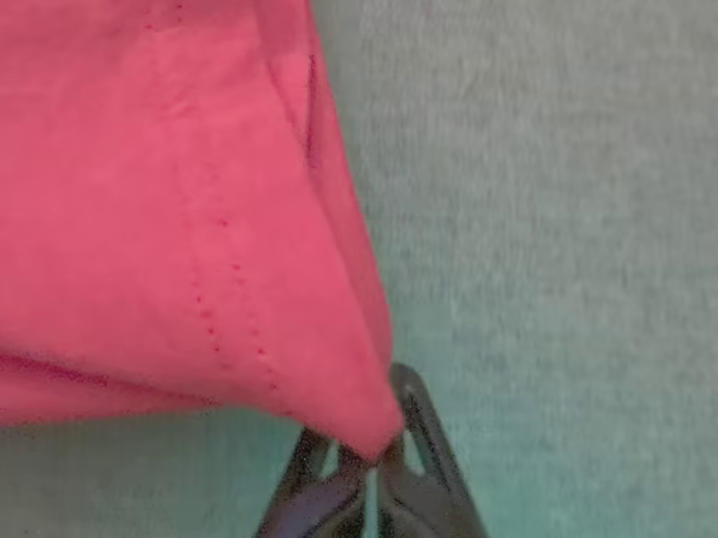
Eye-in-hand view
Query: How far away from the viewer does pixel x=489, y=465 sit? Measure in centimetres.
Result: 12.6
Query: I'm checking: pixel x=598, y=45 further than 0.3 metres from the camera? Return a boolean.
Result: False
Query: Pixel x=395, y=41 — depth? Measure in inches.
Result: 6.1
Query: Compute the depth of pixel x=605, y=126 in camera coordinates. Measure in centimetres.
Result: 15.3
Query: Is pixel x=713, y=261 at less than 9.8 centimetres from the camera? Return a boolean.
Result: False
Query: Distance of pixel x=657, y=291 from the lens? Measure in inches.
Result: 5.5
